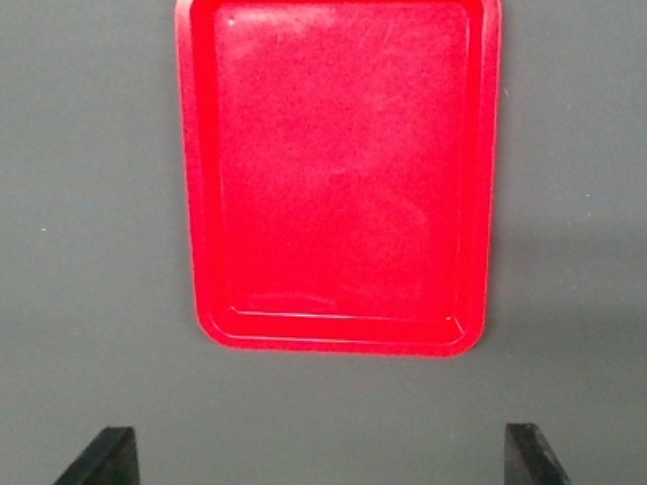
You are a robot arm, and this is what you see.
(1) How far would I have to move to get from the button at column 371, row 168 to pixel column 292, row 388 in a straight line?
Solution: not in view
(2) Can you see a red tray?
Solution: yes
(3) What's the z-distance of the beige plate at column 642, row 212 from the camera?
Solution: not in the image
